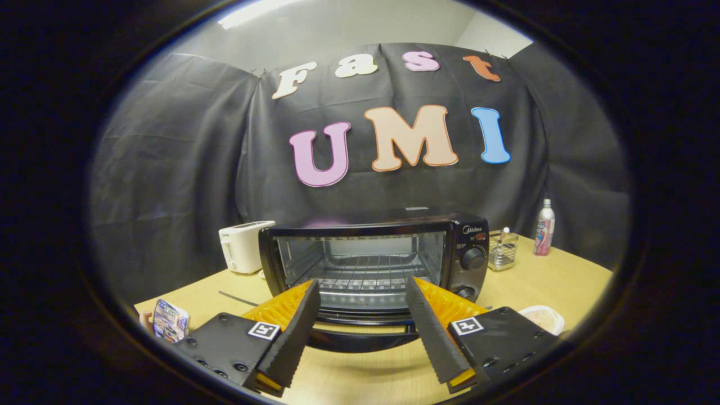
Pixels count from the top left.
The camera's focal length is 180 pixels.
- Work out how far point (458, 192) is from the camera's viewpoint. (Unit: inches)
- 26.3 inches.
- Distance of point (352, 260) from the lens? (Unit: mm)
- 459 millimeters.
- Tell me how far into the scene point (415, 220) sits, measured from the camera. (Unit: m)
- 0.239 meters.
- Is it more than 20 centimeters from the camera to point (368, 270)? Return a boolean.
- True
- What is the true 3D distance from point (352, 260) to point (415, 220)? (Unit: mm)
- 276 millimeters.
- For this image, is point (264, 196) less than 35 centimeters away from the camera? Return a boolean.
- False
